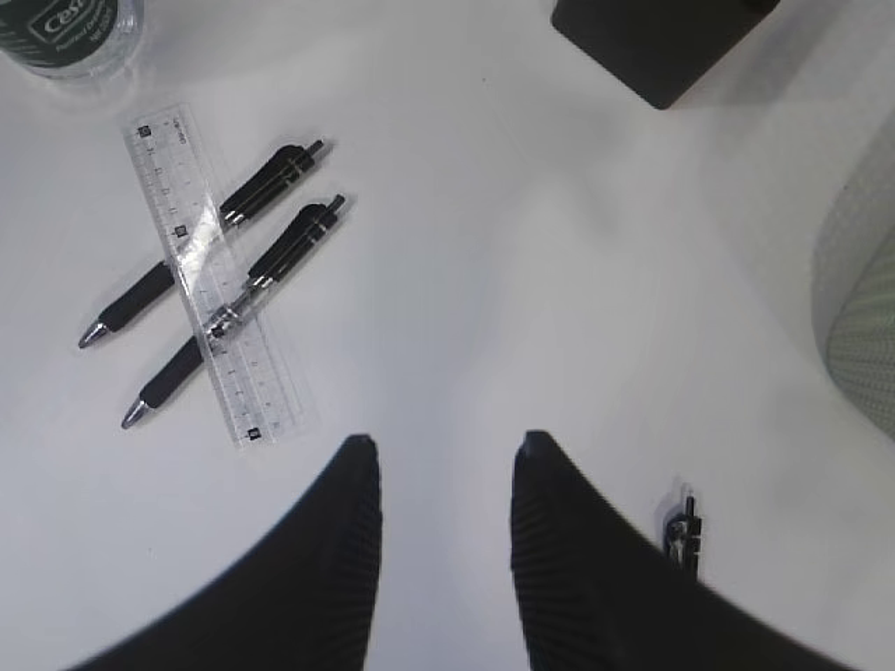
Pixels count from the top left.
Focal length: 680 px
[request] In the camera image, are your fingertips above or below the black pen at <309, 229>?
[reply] Below
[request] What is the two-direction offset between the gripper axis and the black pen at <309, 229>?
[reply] 2.4 in left and 1.1 in down
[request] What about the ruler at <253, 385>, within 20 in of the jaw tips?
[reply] Yes
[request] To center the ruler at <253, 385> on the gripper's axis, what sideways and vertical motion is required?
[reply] 3.5 in left and 3.8 in down
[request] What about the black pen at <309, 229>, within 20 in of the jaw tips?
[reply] Yes
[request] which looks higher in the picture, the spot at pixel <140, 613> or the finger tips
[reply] The finger tips
